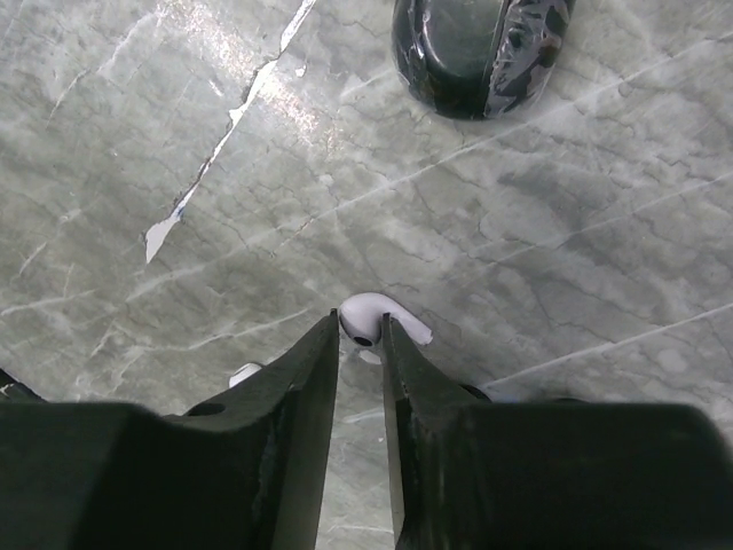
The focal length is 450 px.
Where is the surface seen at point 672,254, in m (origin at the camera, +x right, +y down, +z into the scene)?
(0.086, -0.005, 0.129)

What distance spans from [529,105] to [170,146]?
0.112 meters

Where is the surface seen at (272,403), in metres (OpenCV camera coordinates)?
(-0.018, 0.023, 0.080)

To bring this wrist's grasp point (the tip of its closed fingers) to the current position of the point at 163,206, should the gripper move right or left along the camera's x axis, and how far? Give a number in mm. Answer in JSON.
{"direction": "left", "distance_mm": 68}

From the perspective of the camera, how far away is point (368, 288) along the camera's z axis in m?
0.152

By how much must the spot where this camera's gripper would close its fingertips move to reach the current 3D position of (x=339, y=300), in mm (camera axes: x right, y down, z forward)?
(-7, -9, 7)

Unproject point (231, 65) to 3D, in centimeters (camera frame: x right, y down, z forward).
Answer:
(-4.2, -6.1, 13.2)

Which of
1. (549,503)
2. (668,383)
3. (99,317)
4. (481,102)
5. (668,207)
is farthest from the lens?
(99,317)

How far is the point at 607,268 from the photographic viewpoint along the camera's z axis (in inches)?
5.30

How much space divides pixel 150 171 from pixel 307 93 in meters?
0.062

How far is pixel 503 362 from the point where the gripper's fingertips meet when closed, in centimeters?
5.1

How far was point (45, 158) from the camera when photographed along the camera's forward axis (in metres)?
0.157

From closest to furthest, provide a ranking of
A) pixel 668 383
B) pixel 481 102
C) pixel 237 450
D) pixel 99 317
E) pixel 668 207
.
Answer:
1. pixel 237 450
2. pixel 481 102
3. pixel 668 207
4. pixel 668 383
5. pixel 99 317

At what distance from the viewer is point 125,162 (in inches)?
5.96

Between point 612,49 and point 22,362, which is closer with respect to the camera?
point 612,49

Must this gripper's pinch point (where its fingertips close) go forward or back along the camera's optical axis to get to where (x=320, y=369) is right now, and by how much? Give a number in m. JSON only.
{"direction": "back", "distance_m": 0.036}

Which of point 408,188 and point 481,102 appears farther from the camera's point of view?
point 408,188

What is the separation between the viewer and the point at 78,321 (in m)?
0.184

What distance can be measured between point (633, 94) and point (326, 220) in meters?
0.093

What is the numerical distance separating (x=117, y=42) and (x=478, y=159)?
11.5cm

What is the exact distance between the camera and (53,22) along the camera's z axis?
137 millimetres

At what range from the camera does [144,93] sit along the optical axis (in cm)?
14.1

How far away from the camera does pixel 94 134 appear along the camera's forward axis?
0.150 meters

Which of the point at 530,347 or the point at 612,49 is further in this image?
the point at 530,347

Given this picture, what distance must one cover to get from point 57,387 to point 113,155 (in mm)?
119

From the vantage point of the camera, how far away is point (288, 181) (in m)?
0.143

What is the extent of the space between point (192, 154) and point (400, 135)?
68 millimetres
